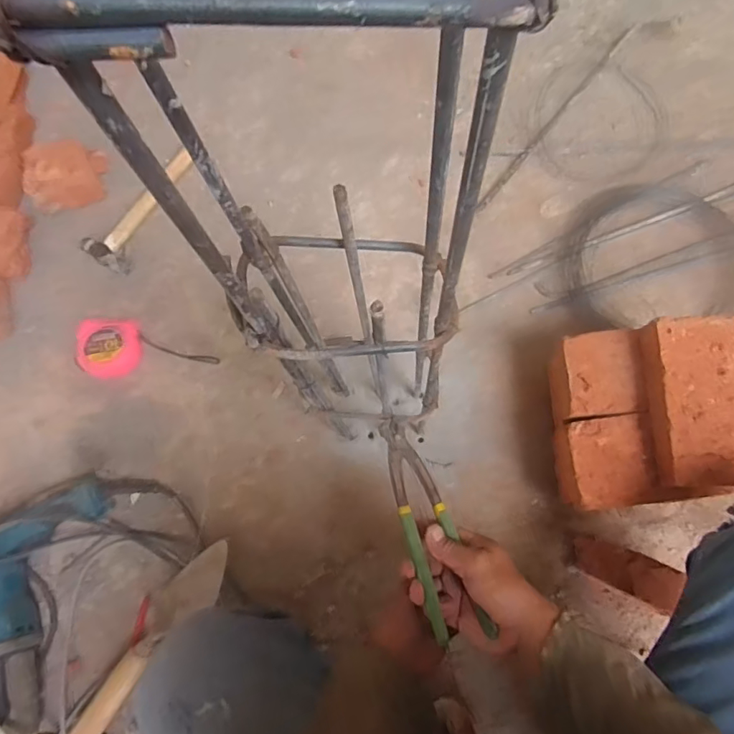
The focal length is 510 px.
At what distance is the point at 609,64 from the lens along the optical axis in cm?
88.7

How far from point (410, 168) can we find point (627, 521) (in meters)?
0.648

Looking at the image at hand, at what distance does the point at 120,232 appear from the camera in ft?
2.863

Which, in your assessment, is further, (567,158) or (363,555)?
(567,158)

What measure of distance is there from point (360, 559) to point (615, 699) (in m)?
0.407

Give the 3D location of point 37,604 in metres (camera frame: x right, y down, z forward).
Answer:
(-0.436, 0.319, 0.721)

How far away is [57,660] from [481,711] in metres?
0.559

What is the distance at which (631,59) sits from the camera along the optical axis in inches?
34.76

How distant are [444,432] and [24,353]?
63.5cm

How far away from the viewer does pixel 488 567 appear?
1.462ft

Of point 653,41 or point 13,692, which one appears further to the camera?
point 653,41

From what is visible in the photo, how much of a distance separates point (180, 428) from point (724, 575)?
27.27 inches

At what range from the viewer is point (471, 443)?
2.475 feet

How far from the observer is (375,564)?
2.373 ft

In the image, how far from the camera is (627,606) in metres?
0.671

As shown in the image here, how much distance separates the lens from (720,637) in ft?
1.297

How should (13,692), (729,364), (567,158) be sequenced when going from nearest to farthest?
(729,364), (13,692), (567,158)

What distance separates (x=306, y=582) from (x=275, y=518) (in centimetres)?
9.9

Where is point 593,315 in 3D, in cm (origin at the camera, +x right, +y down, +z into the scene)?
(35.0, -7.9, 76.1)

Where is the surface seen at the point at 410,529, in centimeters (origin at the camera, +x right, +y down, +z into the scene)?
(4.4, 15.5, 48.4)

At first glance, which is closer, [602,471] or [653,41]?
[602,471]

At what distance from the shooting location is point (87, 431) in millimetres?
790

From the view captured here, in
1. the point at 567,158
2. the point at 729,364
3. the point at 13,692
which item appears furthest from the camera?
the point at 567,158
